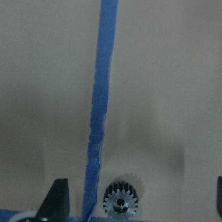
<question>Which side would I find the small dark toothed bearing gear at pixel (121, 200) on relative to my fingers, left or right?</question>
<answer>left</answer>
